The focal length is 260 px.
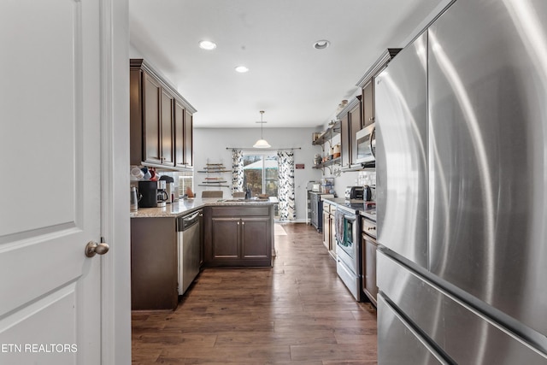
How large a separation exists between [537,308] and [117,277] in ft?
4.70

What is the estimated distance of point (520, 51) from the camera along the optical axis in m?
0.58

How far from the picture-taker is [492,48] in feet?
2.14

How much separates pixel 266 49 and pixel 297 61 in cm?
51

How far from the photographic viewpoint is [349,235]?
286cm

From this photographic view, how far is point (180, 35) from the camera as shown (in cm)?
264

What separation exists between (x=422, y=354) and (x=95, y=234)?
52.5 inches

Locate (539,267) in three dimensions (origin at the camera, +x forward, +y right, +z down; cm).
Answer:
(55, 56, 18)

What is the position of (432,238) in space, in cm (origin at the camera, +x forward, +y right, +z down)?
(89, 54, 19)

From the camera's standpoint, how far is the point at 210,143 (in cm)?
750

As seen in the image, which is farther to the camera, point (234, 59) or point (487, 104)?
point (234, 59)

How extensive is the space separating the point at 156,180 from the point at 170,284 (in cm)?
122

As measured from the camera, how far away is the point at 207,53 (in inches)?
120

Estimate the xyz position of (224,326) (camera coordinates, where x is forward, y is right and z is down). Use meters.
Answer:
(2.19, -0.41, 1.19)

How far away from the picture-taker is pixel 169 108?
320 centimetres

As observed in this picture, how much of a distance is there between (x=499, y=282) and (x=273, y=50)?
2.95 meters

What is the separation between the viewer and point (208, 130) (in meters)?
7.48

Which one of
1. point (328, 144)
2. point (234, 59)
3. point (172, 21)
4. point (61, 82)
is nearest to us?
point (61, 82)

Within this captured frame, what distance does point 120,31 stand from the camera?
3.96 ft

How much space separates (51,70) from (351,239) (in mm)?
2689

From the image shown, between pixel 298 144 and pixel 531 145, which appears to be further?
pixel 298 144

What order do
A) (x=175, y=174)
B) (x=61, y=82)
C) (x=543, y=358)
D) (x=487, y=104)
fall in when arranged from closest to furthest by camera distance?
1. (x=543, y=358)
2. (x=487, y=104)
3. (x=61, y=82)
4. (x=175, y=174)

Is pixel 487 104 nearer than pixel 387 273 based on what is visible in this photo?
Yes
